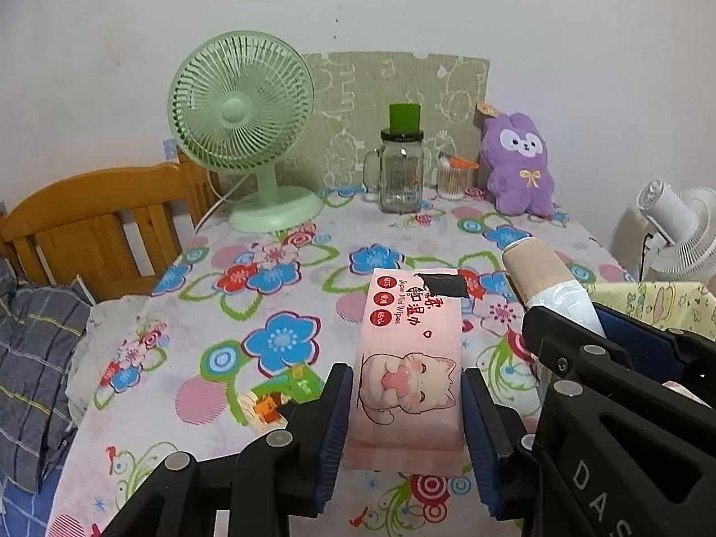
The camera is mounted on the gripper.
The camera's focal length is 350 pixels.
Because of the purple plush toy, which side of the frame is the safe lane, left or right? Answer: left
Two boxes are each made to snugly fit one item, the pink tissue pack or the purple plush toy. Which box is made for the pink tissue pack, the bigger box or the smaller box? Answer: the smaller box
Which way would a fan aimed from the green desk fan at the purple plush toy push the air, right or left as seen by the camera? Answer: right
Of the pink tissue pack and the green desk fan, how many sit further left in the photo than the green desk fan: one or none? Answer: none
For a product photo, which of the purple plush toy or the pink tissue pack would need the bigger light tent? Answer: the purple plush toy
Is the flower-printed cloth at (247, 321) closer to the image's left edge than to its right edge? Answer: yes
